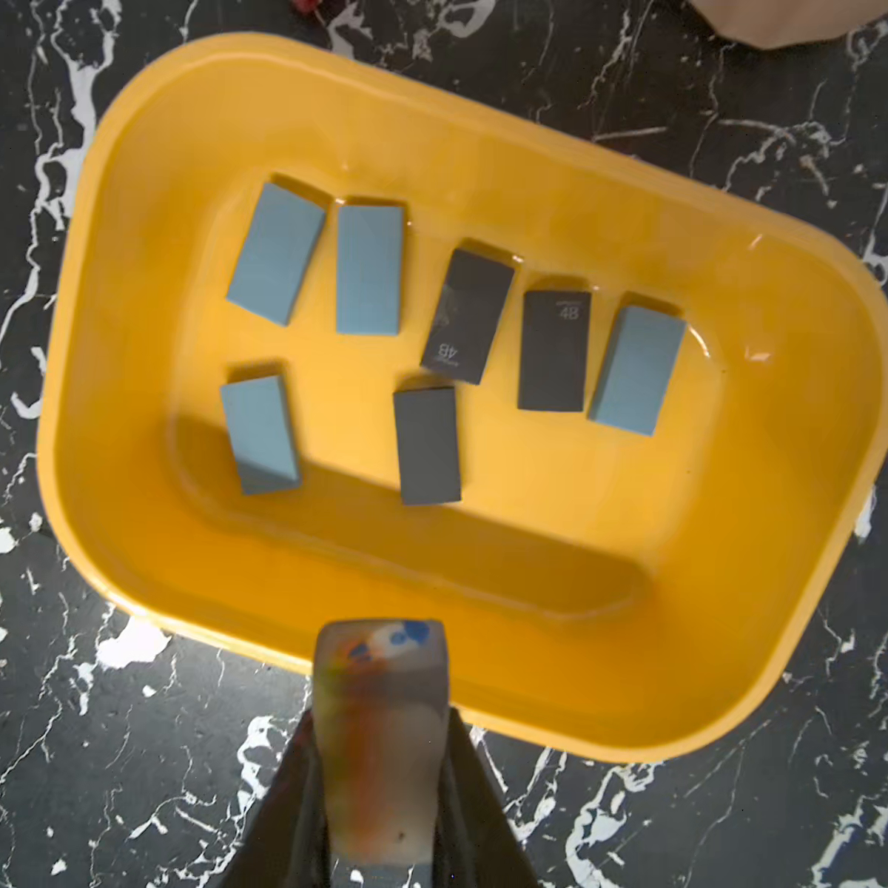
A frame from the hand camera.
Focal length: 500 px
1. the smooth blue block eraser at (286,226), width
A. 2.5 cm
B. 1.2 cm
A. 2.5 cm
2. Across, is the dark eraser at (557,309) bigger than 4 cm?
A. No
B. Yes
A. No
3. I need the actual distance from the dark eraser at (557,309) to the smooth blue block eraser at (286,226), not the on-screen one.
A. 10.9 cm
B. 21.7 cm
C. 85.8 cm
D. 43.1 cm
A. 10.9 cm
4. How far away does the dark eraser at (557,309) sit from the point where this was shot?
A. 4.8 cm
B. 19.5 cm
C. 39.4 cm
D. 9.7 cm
B. 19.5 cm
